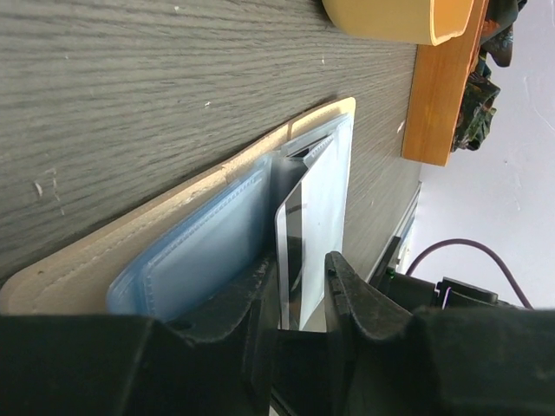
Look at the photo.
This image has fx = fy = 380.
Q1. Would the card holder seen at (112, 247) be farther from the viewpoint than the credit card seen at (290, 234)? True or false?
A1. False

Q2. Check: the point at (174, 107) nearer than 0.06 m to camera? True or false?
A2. False

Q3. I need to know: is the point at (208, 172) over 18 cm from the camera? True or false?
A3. False

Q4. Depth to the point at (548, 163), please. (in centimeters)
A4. Approximately 56.1 cm

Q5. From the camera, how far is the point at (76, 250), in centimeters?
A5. Approximately 7.5 cm

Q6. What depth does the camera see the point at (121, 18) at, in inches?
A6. Approximately 2.8 in

